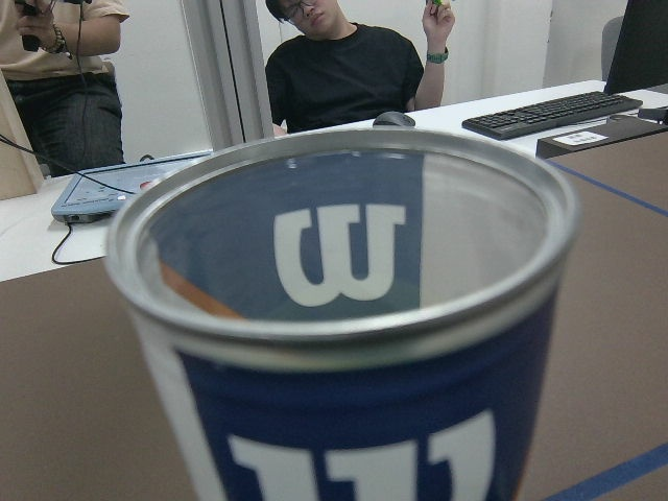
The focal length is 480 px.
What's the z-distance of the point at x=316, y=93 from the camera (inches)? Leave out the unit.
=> 56.6
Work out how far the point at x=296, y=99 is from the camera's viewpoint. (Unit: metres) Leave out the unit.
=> 1.457
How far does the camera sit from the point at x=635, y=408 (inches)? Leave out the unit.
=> 11.6
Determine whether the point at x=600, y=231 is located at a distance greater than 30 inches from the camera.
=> no
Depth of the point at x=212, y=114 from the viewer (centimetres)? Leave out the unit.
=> 46.6
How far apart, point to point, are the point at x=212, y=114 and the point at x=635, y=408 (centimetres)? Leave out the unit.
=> 41.5
